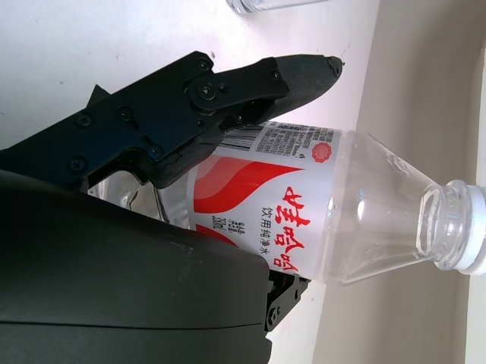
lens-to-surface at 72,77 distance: 14 centimetres
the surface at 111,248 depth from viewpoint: 6 centimetres
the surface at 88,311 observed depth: 5 centimetres
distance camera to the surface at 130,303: 6 centimetres
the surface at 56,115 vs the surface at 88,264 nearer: the surface at 88,264
